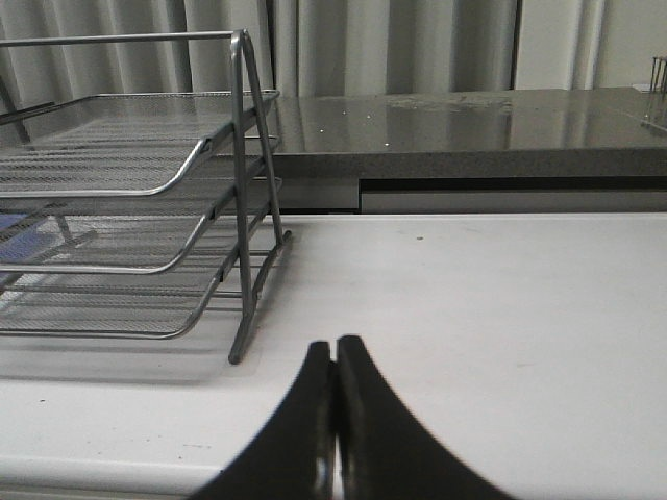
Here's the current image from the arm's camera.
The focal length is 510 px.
Operator: closer to camera: the spot at x=460, y=232 or the spot at x=371, y=41?
Robot: the spot at x=460, y=232
Operator: Of the spot at x=509, y=417 and the spot at x=453, y=153, which is a longer way from the camera?
Robot: the spot at x=453, y=153
Operator: Where along the depth axis is the spot at x=148, y=341, counting from the camera?
Robot: about 48.2cm
Operator: How far are the spot at x=511, y=73 and the spot at x=453, y=153 from each other?
Robot: about 63.7cm
Operator: Range to the spot at x=341, y=418?
Robot: about 8.9cm
Operator: Range to the spot at x=511, y=73?
Robot: about 122.5cm
